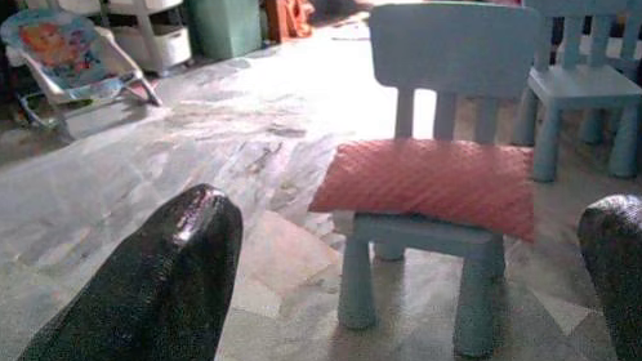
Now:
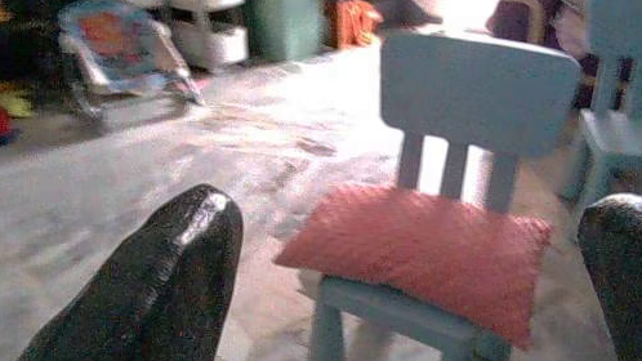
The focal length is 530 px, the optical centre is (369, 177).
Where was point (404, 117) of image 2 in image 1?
[398, 76]
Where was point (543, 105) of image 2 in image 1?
[516, 50]
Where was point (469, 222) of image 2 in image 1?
[469, 153]
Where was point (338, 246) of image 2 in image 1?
[365, 186]
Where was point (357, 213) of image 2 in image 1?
[373, 159]
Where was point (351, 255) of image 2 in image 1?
[378, 192]
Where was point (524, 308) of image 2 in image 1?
[527, 211]
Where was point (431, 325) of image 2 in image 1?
[454, 237]
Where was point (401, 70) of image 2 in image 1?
[391, 35]
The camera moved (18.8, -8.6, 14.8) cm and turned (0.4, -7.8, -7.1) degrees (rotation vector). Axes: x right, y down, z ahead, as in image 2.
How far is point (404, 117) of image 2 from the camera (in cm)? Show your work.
Same point in image 1: (398, 76)
Lens distortion: small
Without the rotation = (398, 76) rotated by (-0.4, 7.8, 7.1) degrees = (483, 87)
Parallax in x = 483 - 404 = 79 px
Pixels from centre = 483 - 369 = 114 px
Depth = (focal length * move right - pixels from centre * move ahead) / parallax = (530 * 18.8 - 114 * 14.8) / 79 = (9964 - 1687.2) / 79 = 8276.8 / 79 = 104.8 cm
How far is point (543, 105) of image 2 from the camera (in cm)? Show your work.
Same point in image 1: (516, 50)
Lens distortion: small
Without the rotation = (516, 50) rotated by (-0.4, 7.8, 7.1) degrees = (612, 72)
Parallax in x = 612 - 543 = 69 px
Pixels from centre = 612 - 369 = 243 px
Depth = (focal length * move right - pixels from centre * move ahead) / parallax = (530 * 18.8 - 243 * 14.8) / 69 = (9964 - 3596.4) / 69 = 6367.6 / 69 = 92.3 cm
